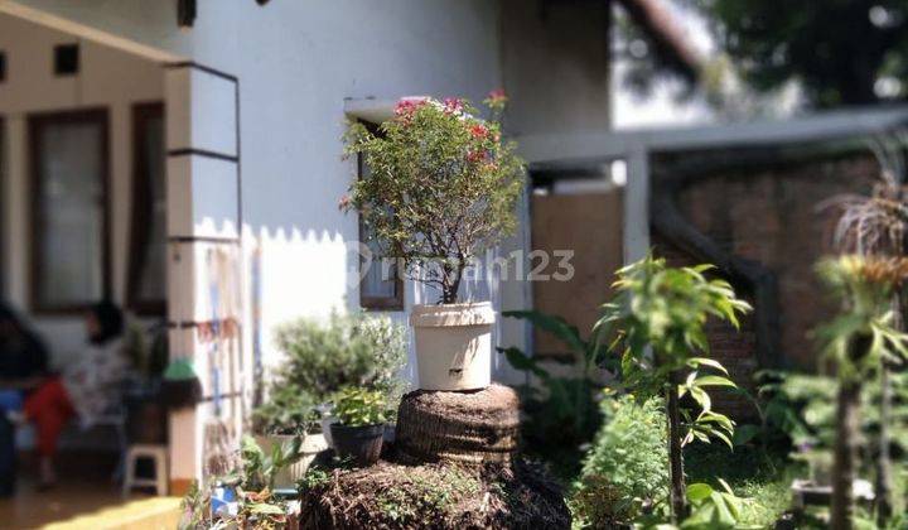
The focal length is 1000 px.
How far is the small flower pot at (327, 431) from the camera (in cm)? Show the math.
Edges: (328, 414), (327, 446)
Real span ≈ 18.1 cm
Span in the image = √((328 - 327)² + (446 - 414)²) = 32 px
Depth = focal length × real span / span in the image = 1000 × 18.1 / 32 = 565.6 cm
